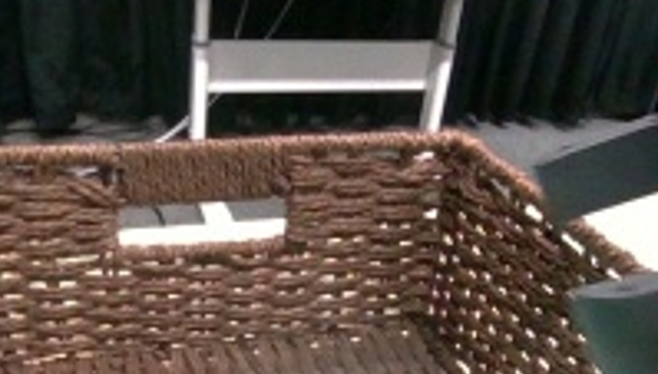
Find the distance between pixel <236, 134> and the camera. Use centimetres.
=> The depth is 248 centimeters.
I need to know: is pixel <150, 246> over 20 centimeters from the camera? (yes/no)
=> yes
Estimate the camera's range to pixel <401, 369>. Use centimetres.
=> It's roughly 38 centimeters from the lens.
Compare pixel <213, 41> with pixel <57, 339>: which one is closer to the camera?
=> Pixel <57, 339>.
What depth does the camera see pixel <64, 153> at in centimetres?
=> 29 centimeters from the camera.
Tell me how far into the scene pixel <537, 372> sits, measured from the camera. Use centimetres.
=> I'd say 32 centimeters.
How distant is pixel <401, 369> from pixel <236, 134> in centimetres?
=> roughly 215 centimeters
